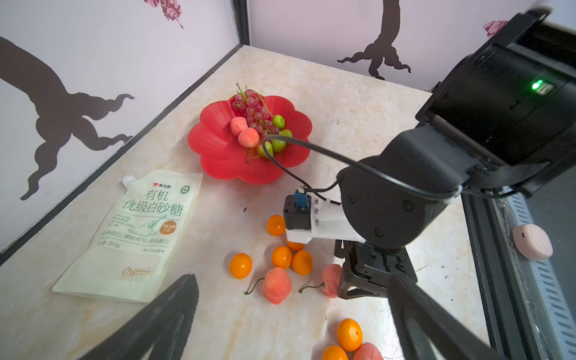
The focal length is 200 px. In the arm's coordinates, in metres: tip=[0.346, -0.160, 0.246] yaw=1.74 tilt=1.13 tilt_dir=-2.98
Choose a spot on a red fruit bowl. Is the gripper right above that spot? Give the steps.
Red fruit bowl: at (213, 141)
Going straight down, the gripper lands at: (285, 321)
Offset right in the picture ~ -0.162 m
Offset up in the picture ~ 0.301 m
Picture right, in the arm's axes = (cos(yaw), sin(yaw)) = (cos(1.74), sin(1.74)) = (-0.168, 0.986)
Picture up, in the arm's axes = (-sin(yaw), cos(yaw)) = (-0.986, -0.168)
Move = offset right * picture right + offset up * picture up = -0.162 * (-0.168, 0.986) + 0.301 * (-0.986, -0.168) = (-0.270, -0.210) m
Target = tip + move = (0.346, -0.160) + (-0.270, -0.210) = (0.076, -0.370) m
Distance to move = sqrt((-0.270)**2 + (-0.210)**2) = 0.342 m
Lined up (within 0.02 m)? 0.342 >= 0.02, so no
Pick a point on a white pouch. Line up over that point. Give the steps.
White pouch: at (118, 270)
Going straight down, the gripper lands at: (285, 321)
Offset right in the picture ~ -0.235 m
Offset up in the picture ~ 0.053 m
Picture right, in the arm's axes = (cos(yaw), sin(yaw)) = (cos(1.74), sin(1.74)) = (-0.168, 0.986)
Picture up, in the arm's axes = (-sin(yaw), cos(yaw)) = (-0.986, -0.168)
Move = offset right * picture right + offset up * picture up = -0.235 * (-0.168, 0.986) + 0.053 * (-0.986, -0.168) = (-0.013, -0.241) m
Target = tip + move = (0.346, -0.160) + (-0.013, -0.241) = (0.333, -0.401) m
Distance to move = sqrt((-0.013)**2 + (-0.241)**2) = 0.241 m
Already lined up (within 0.02 m)? 0.241 >= 0.02, so no
